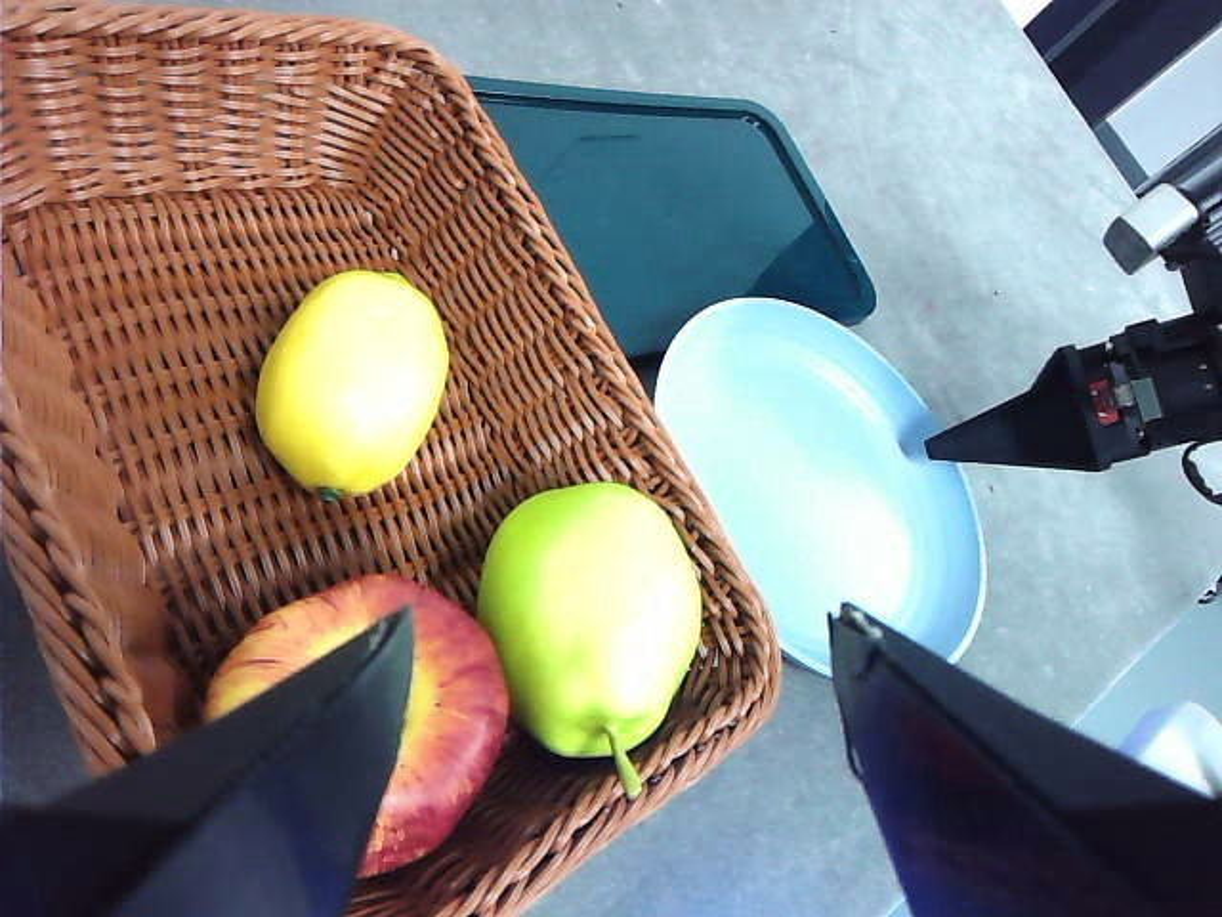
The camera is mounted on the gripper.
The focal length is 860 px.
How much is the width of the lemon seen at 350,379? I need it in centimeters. 5.4 cm
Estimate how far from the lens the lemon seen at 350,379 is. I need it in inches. 10.2 in
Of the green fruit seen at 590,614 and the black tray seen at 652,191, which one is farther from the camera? the black tray
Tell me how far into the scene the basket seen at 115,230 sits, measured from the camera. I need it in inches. 11.9 in
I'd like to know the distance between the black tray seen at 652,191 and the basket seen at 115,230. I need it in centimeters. 26.2 cm
